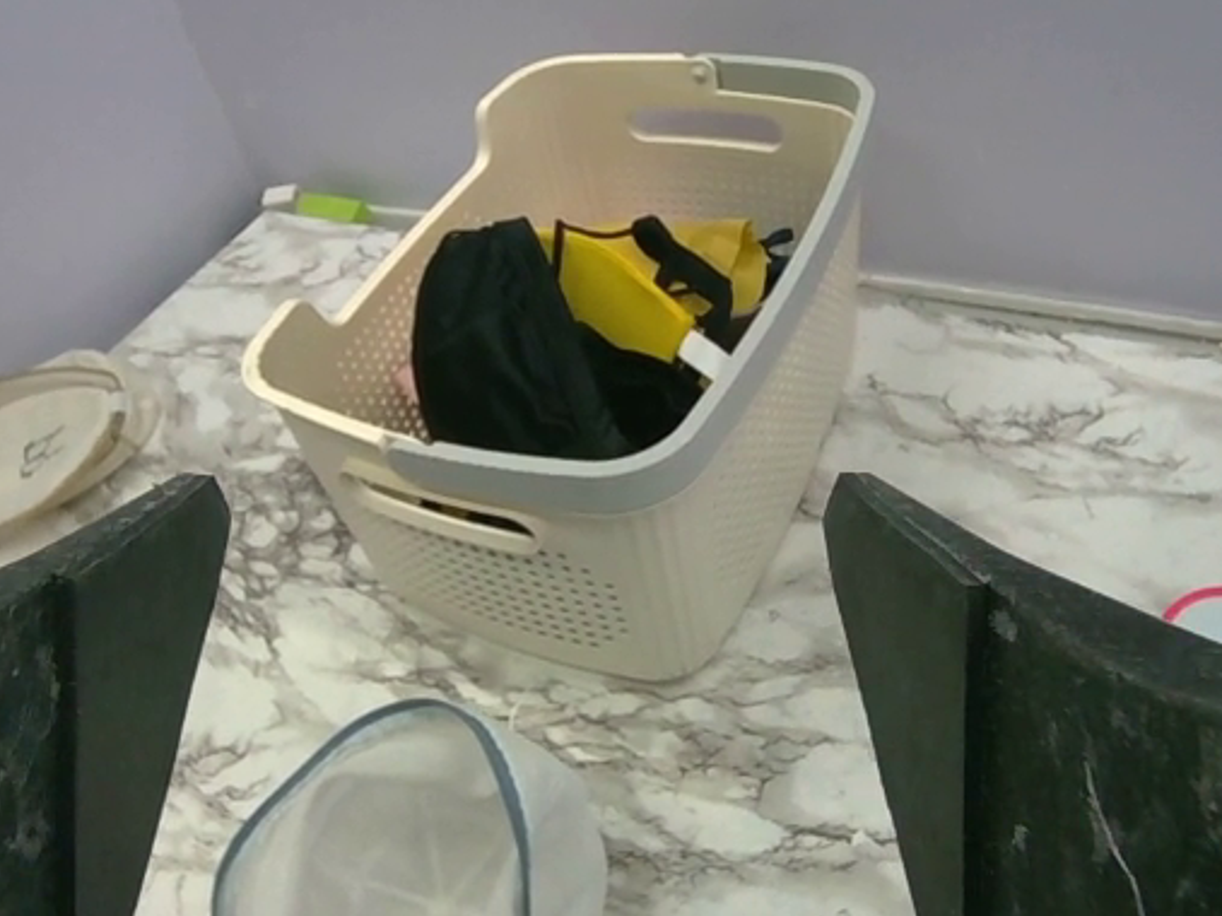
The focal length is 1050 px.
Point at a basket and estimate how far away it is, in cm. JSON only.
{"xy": [598, 562], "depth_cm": 50.1}
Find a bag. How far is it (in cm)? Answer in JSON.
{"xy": [427, 832], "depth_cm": 47.6}
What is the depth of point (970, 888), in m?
0.098
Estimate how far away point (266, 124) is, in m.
1.042
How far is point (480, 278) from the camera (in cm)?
52.4
